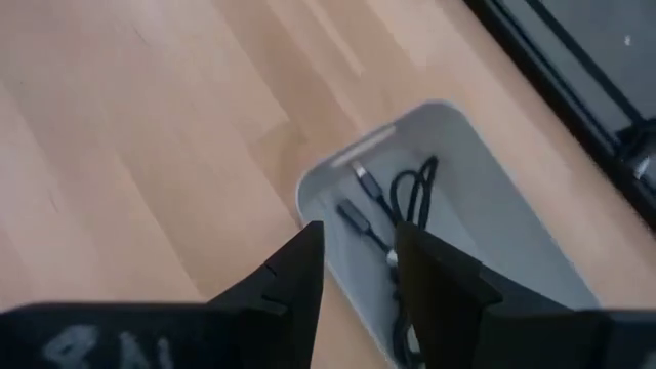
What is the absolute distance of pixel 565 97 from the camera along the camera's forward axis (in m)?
0.346

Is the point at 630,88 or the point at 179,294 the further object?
the point at 630,88

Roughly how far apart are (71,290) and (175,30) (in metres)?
0.242

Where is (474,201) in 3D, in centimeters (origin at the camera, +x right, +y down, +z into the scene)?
(12.6, 1.4, 28.4)

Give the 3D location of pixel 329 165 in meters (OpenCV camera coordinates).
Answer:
(0.002, -0.014, 0.240)

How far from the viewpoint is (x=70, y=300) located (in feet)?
0.801

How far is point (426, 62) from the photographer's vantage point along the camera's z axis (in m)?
0.351

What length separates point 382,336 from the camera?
27.0 cm

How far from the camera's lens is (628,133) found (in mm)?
337

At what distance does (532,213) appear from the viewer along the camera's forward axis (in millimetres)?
238

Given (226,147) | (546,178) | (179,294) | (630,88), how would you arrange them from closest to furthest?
(179,294)
(226,147)
(546,178)
(630,88)

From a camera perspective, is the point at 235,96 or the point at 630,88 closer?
the point at 235,96

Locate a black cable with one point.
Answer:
(410, 195)

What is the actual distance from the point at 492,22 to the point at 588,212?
22.7 cm

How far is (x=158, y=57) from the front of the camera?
0.305m

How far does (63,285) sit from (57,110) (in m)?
0.145

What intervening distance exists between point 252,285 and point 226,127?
255 millimetres

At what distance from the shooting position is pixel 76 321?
0.033 m
